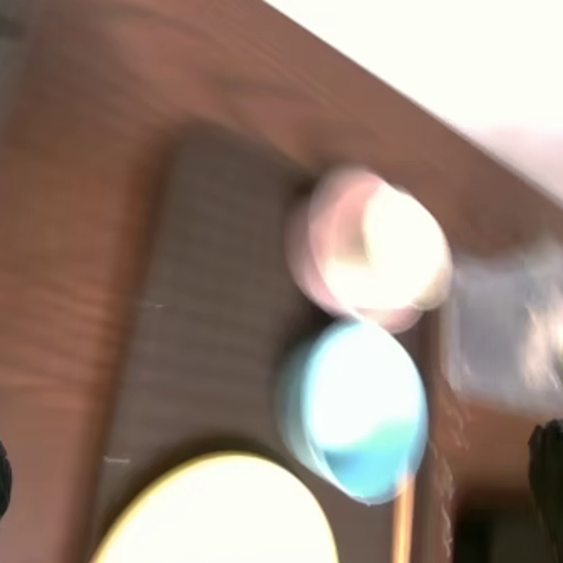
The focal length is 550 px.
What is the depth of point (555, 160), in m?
0.657
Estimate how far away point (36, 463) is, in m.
0.294
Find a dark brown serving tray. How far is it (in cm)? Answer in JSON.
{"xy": [208, 297], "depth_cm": 37.4}
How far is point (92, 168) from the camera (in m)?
0.341
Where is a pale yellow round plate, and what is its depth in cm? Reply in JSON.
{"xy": [215, 521], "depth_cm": 34.5}
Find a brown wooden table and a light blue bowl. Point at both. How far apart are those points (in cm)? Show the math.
Brown wooden table: at (91, 94), depth ≈ 34.9 cm
Light blue bowl: at (356, 402), depth ≈ 42.9 cm
Difference across the image ≈ 28.6 cm
Depth difference = 42.9 - 34.9 = 8.0 cm
Distance = sqrt(difference across the image^2 + depth difference^2) = sqrt(28.6^2 + 8.0^2) = 29.7 cm
